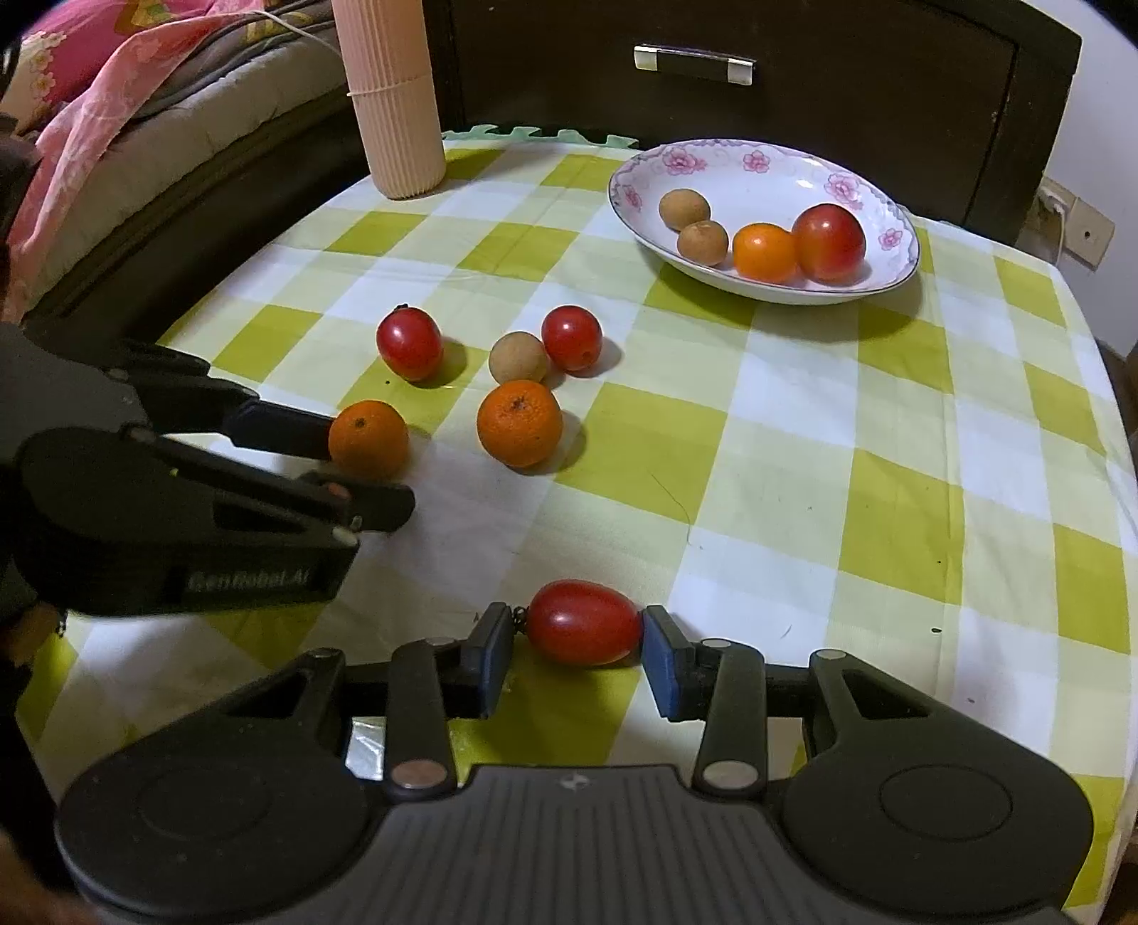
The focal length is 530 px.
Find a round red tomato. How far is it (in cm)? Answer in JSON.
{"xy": [575, 621], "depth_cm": 13.5}
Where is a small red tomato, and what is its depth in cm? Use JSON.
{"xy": [409, 339], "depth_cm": 21.7}
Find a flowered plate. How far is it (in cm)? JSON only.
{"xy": [748, 181], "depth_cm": 30.1}
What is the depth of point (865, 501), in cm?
18.8
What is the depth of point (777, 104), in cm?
29.1
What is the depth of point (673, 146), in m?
0.293
